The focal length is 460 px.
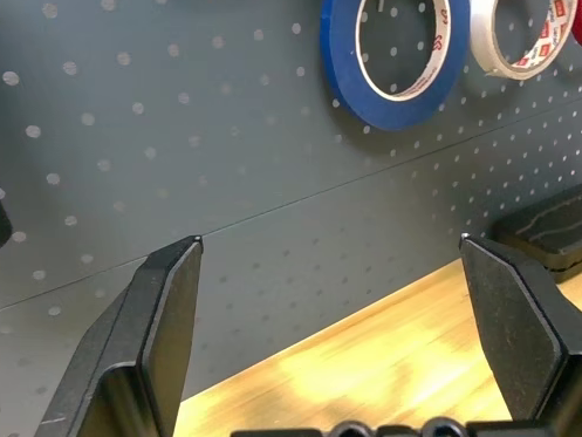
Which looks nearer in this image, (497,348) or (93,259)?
(497,348)

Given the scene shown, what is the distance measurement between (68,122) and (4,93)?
0.091 ft

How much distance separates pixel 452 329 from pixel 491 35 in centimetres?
22.7

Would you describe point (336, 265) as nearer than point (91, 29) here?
No

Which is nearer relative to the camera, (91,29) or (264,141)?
(91,29)

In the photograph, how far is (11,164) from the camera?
0.738ft

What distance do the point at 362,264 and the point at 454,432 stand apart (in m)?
0.324

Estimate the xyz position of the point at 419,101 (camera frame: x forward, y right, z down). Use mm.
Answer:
(322, 90, -82)

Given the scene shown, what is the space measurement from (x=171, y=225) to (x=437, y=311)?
0.244 meters

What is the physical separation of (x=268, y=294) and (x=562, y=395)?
0.880 ft

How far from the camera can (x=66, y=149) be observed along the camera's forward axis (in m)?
0.235

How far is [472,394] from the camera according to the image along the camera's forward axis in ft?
1.026

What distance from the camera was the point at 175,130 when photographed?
0.850 feet

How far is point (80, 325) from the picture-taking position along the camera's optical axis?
27.1 cm

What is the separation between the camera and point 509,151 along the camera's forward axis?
1.393ft

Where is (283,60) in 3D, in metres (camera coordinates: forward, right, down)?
(0.276, -0.004, -0.093)

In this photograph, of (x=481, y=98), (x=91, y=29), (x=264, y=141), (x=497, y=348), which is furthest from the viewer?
(x=481, y=98)

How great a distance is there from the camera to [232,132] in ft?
0.909

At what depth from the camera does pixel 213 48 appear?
253mm

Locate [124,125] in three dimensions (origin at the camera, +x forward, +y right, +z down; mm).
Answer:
(245, -85, -47)

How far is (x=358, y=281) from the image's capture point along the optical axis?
15.26 inches

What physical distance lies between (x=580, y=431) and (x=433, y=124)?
309 mm

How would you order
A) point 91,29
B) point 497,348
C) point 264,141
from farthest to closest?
point 264,141
point 91,29
point 497,348
